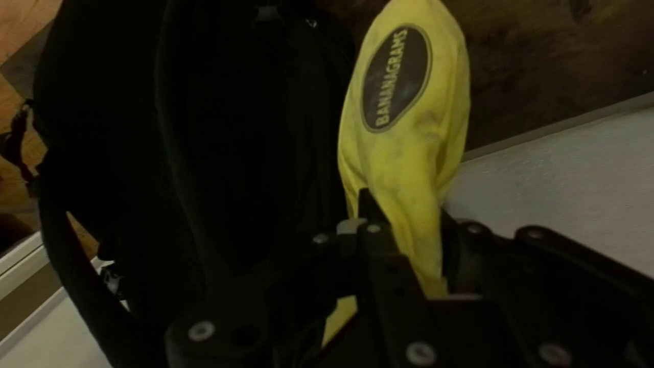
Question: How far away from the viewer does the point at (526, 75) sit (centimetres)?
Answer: About 37.0 cm.

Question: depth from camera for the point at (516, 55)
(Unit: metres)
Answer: About 0.363 m.

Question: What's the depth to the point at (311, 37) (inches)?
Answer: About 11.4 in.

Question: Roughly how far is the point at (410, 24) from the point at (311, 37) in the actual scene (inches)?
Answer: About 5.5 in.

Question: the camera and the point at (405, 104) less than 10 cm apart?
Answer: No.

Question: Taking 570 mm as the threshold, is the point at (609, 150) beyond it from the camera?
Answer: No.

